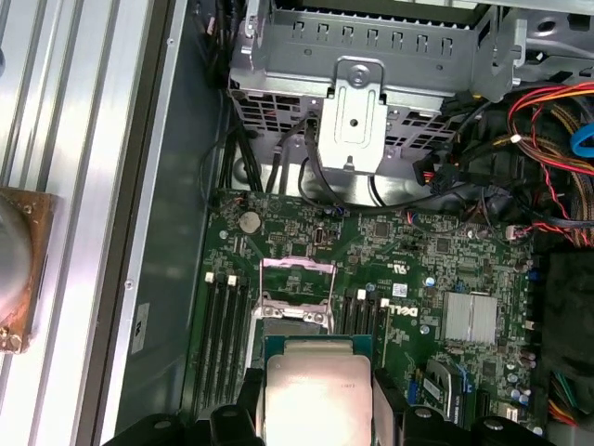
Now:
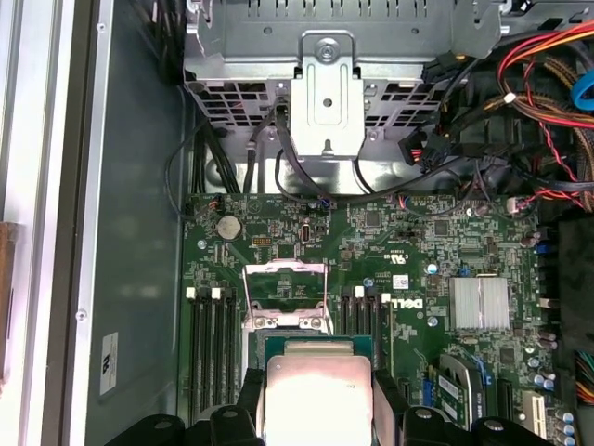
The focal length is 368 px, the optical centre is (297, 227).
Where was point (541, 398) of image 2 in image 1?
[515, 410]
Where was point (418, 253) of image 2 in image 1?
[418, 265]
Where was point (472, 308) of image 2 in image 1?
[463, 321]
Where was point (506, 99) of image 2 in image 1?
[512, 139]
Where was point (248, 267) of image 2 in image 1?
[265, 260]
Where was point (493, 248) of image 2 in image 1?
[488, 269]
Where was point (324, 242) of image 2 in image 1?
[334, 245]
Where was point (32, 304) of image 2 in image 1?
[63, 270]
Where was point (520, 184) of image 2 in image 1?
[519, 214]
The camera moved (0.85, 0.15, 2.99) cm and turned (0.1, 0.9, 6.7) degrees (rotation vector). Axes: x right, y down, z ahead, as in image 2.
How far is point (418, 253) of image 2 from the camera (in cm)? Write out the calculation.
Match in image 1: (418, 265)
Lens distortion: small
Without the rotation = (418, 265) rotated by (-0.1, -0.9, -6.7) degrees = (415, 251)
Shift in x = 415 - 418 = -3 px, too small to triangulate
Estimated depth: about 31.2 cm
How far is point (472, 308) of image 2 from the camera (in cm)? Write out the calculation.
Match in image 1: (463, 321)
Lens distortion: small
Without the rotation = (463, 321) rotated by (-0.1, -0.9, -6.7) degrees = (466, 301)
Shift in y = 301 - 308 = -7 px, too small to triangulate
Estimated depth: about 29.5 cm
